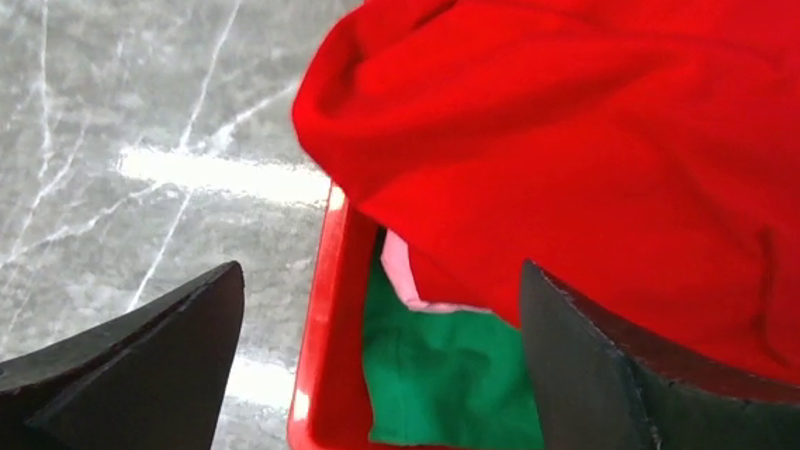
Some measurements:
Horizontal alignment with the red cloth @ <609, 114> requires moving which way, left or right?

right

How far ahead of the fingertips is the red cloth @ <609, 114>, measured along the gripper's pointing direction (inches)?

3.8

